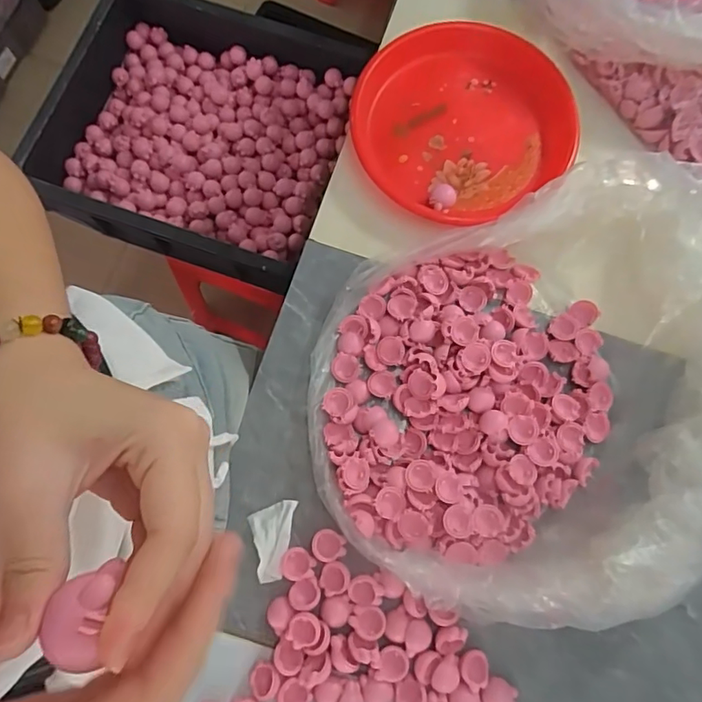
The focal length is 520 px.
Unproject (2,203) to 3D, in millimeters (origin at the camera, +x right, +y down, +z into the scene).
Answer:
(-193, -81, 285)

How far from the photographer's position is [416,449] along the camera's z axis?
0.522 metres

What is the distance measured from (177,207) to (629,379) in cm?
69.5

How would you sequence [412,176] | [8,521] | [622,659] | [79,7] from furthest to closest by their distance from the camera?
[79,7], [412,176], [622,659], [8,521]

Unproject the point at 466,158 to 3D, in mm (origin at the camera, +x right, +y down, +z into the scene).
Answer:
(136, -227, 608)

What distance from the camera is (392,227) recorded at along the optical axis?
0.582 m

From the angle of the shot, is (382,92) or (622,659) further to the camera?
(382,92)

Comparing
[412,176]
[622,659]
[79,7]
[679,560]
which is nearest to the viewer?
[679,560]

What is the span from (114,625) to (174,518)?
34mm

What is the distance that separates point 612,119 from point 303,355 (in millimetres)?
474

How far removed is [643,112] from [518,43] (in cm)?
16.8

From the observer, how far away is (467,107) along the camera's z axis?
2.071 ft

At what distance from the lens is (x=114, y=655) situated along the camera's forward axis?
0.509ft

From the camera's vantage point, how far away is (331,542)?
1.635 ft

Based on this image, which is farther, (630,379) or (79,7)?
(79,7)

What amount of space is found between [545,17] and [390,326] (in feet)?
1.381

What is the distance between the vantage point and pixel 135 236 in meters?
0.833

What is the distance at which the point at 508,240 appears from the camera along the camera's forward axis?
54.3 centimetres

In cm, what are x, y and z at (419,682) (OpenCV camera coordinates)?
(6.3, 30.4, 47.3)

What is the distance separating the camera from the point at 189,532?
179 millimetres

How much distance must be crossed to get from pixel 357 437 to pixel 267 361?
12.8cm

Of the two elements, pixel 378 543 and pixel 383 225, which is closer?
pixel 378 543

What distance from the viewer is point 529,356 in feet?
1.796
